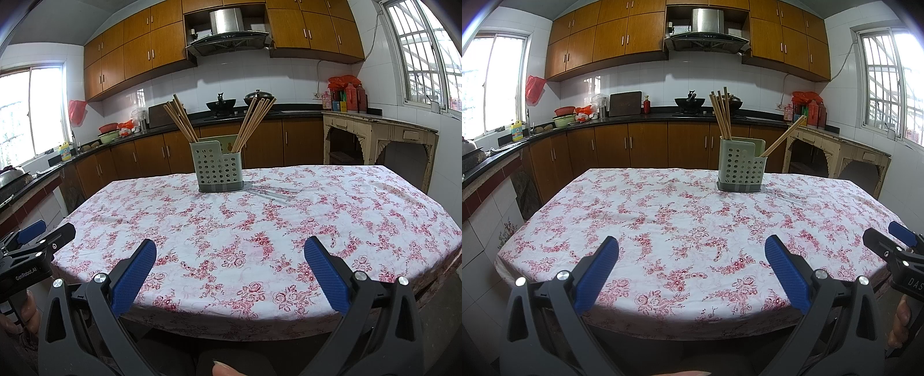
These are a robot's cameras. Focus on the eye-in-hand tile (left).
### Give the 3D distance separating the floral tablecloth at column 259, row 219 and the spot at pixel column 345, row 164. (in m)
I get 1.128 m.

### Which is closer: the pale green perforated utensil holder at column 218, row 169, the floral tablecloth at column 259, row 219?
It looks like the floral tablecloth is nearer.

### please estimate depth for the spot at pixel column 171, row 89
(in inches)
About 76.1 in from the camera.

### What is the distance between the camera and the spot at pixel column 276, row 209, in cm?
Roughly 38.0 cm from the viewpoint.

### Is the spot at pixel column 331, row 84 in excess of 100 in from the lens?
Nope

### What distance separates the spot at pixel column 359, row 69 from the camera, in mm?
1384 mm from the camera.

